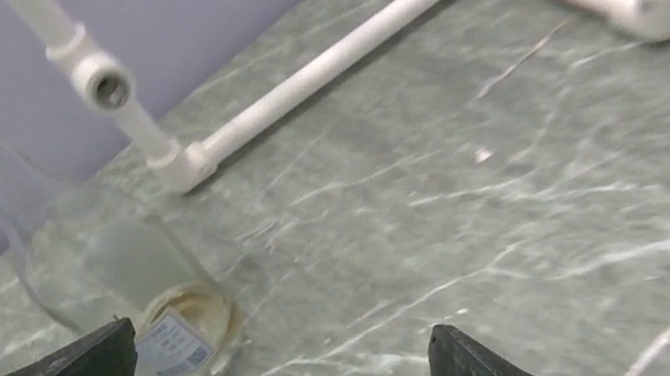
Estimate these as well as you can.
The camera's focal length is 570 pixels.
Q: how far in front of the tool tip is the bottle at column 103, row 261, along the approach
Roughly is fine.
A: Around 124 mm
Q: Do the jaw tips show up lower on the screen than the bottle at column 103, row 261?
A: Yes
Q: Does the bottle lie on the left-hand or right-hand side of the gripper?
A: Left
